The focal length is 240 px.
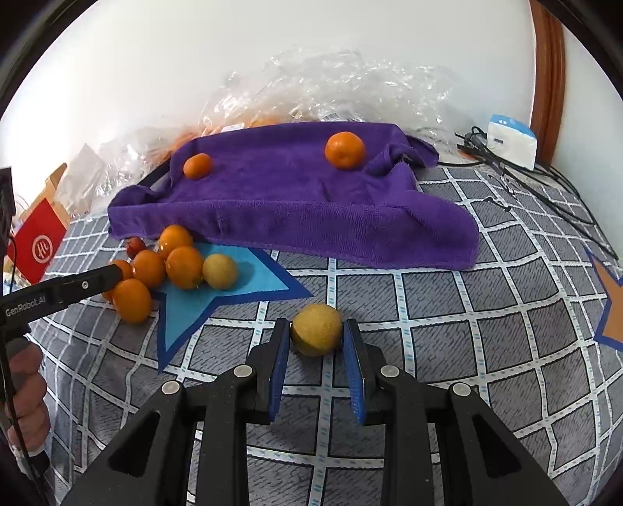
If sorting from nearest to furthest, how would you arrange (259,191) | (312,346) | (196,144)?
(312,346), (259,191), (196,144)

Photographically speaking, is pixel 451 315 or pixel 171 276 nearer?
pixel 451 315

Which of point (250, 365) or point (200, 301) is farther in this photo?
point (200, 301)

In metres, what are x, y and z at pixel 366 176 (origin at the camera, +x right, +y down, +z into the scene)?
(0.046, -0.082, 0.208)

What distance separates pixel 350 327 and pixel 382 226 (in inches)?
2.64

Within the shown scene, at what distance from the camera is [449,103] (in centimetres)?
33.9

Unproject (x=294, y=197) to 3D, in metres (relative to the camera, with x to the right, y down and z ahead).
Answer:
(-0.019, -0.062, 0.213)

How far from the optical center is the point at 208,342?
131 mm

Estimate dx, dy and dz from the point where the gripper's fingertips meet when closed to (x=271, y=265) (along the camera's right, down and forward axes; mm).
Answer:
(-33, -36, 39)

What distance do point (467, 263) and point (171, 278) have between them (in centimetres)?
20.9

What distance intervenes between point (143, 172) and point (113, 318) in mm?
286

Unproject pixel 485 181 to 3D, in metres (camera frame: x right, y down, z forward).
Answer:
(0.187, -0.092, 0.205)

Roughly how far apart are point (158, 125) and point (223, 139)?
31.1 cm

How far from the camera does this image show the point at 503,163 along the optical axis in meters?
0.251

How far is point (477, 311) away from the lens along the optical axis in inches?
4.74

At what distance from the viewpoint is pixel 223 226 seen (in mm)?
176

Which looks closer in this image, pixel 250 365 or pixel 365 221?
pixel 250 365

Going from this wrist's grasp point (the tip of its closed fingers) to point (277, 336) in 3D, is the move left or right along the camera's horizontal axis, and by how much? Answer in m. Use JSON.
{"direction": "left", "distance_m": 0.018}

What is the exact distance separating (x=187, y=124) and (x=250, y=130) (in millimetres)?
268

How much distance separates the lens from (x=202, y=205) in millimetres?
169

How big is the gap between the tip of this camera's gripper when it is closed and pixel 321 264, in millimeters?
50

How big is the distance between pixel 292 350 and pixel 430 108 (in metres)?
0.399

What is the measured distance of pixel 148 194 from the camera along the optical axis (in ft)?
0.807

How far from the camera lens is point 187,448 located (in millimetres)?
48

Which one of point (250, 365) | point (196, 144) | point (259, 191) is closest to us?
point (250, 365)

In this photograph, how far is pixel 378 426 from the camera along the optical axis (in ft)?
0.295

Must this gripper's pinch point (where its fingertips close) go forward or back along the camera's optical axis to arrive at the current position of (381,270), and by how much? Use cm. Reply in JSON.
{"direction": "forward", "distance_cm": 2.4}
